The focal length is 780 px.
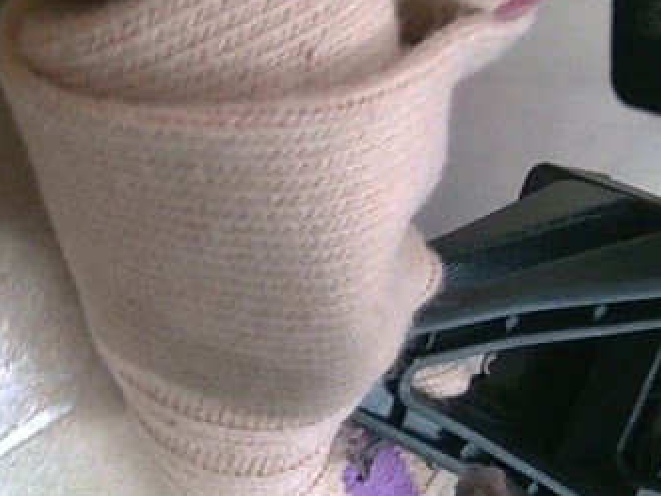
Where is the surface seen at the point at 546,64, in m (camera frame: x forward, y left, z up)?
(0.262, -0.068, 0.059)

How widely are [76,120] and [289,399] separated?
46 millimetres

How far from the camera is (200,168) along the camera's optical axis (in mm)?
81

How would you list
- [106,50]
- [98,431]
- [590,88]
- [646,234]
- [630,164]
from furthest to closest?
1. [630,164]
2. [590,88]
3. [646,234]
4. [98,431]
5. [106,50]

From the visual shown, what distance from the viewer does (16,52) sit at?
3.33 inches

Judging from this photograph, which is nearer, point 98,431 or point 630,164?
point 98,431

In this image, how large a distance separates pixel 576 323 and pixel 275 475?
0.195 ft

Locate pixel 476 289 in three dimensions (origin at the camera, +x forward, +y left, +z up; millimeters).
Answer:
(138, -24, -7)

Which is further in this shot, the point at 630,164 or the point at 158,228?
the point at 630,164

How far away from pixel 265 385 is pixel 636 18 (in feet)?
0.386

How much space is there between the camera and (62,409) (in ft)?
0.412

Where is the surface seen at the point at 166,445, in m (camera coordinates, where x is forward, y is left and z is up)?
(0.114, 0.025, -0.030)

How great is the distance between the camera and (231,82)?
0.263 feet

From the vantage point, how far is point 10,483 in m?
0.120

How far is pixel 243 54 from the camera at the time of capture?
80 mm

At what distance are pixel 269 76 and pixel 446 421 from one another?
8.3 cm

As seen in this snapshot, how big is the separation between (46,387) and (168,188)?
56mm

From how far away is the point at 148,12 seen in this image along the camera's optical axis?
0.251 ft

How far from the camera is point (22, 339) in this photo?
0.381 feet

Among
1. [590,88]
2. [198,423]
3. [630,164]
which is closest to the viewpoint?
[198,423]

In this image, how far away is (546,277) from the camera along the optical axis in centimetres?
14.3

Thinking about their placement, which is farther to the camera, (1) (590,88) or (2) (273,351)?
(1) (590,88)
